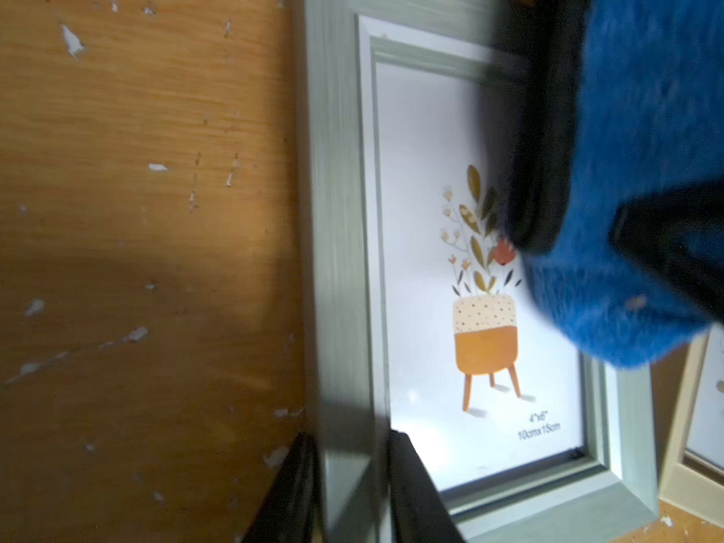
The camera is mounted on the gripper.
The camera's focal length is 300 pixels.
Range to the table located at 89,235?
Roughly 8.1 centimeters from the viewpoint.
Tell which is farther away: the point at 223,314 or the point at 439,369.
The point at 439,369 sits farther back.
The point at 513,207 and the point at 602,144: which is further from the camera?
The point at 513,207 is the more distant one.
Work out how far the point at 223,314 is from the table located at 89,235.
About 4.2 centimeters, straight-line.
